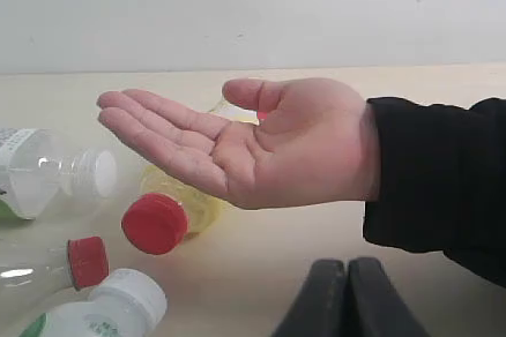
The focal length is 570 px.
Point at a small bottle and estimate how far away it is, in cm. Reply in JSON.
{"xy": [21, 165], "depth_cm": 41.5}
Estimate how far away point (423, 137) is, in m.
0.278
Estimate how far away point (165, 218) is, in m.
0.359
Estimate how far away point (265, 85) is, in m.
0.326
